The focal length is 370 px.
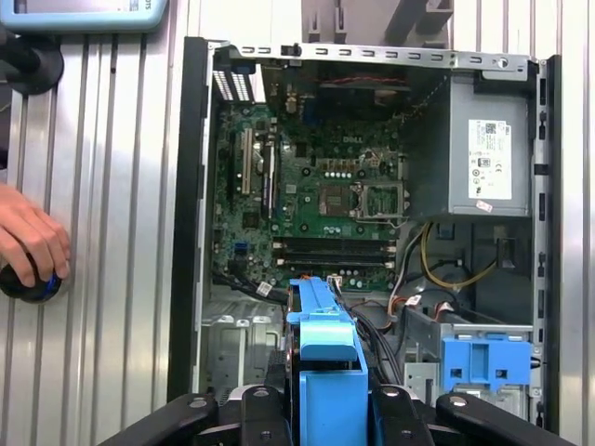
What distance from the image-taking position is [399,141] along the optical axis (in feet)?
1.638

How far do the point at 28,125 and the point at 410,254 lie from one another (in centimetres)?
55.4

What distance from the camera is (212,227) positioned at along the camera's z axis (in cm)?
46.9

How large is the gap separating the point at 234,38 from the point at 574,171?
0.522 metres

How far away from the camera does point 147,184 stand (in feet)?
1.666

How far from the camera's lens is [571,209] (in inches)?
20.54

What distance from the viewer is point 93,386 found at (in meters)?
0.494

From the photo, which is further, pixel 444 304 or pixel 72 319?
pixel 72 319

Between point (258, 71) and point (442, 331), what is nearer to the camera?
point (442, 331)

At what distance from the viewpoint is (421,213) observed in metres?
0.429

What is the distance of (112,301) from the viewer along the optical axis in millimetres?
500

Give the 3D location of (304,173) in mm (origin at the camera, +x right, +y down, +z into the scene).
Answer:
(12, -72, 493)

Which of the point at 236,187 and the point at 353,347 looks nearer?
the point at 353,347

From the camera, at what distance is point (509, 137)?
0.358 m

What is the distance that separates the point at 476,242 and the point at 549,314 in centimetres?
16.5

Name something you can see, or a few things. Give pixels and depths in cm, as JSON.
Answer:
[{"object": "desk", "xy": [112, 279], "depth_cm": 50.1}]

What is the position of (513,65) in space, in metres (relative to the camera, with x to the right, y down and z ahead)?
(0.209, -0.154, 0.348)

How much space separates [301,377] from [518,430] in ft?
0.198
